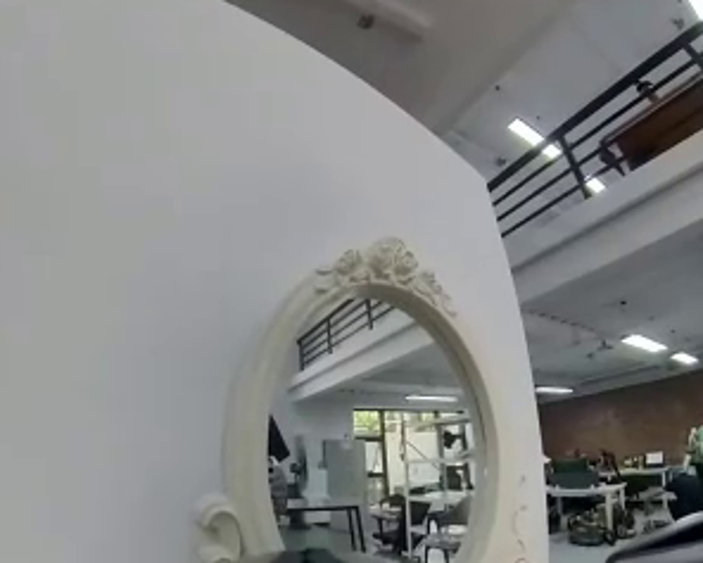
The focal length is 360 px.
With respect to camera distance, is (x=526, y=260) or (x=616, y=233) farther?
(x=526, y=260)

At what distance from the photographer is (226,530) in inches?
13.83

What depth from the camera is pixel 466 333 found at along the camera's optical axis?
2.298 feet

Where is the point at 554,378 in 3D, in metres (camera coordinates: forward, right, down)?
(5.685, 3.498, 1.487)

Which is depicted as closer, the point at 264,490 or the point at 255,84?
the point at 264,490

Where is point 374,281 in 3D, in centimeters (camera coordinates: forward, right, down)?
(63.1, 3.9, -0.1)

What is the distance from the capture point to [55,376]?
1.159 feet

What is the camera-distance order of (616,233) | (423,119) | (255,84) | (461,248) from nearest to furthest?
1. (255,84)
2. (461,248)
3. (616,233)
4. (423,119)

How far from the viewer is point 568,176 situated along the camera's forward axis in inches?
127.43

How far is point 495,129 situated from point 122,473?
618.7cm

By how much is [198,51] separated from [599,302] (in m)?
4.154

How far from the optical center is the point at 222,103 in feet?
2.339

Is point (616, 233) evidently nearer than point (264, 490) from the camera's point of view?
No

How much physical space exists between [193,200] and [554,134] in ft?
11.640

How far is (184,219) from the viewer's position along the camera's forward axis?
0.546 metres

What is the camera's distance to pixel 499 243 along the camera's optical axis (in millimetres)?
1036

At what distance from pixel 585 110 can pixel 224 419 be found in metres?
3.862

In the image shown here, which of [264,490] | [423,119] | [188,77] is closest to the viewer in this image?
[264,490]

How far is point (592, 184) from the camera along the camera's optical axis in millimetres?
3062

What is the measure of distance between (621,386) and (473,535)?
22.671 feet

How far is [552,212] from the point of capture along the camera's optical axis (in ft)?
11.556

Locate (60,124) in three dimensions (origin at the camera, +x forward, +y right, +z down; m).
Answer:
(0.513, -0.484, -0.307)

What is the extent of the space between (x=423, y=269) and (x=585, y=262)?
263.9cm
